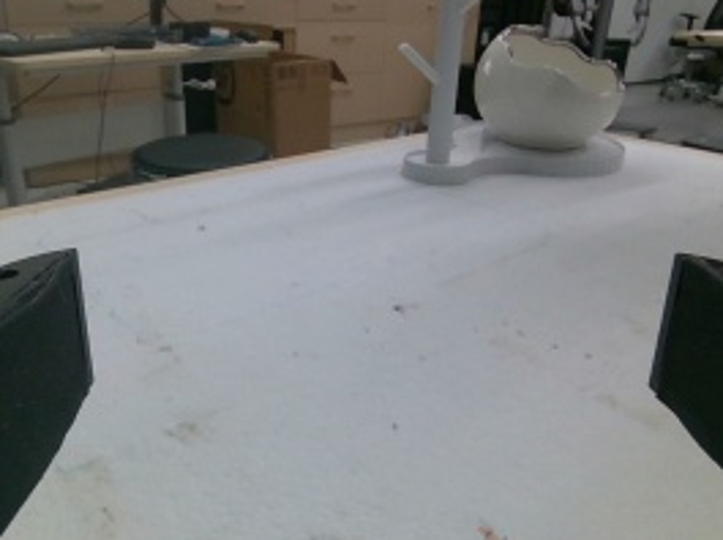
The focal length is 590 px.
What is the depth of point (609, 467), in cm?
20.2
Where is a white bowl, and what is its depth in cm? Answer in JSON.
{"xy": [549, 91], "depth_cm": 51.4}
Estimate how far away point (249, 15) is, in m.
2.60
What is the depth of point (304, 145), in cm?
253.2
